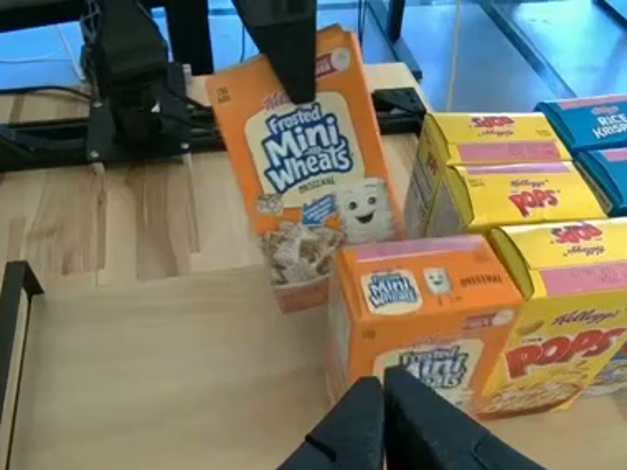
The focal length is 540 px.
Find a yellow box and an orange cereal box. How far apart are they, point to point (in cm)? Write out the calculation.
Yellow box: pixel (467, 139), depth ≈ 28.5 cm
Orange cereal box: pixel (311, 167), depth ≈ 27.3 cm
Gap in the image plane ≈ 8.5 cm
Depth gap = 28.5 - 27.3 = 1.2 cm
Straight-line distance = √(gap in the image plane² + depth gap²) = √(8.5² + 1.2²) = 8.6 cm
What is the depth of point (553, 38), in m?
3.15
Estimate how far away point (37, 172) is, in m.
0.65
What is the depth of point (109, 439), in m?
0.29
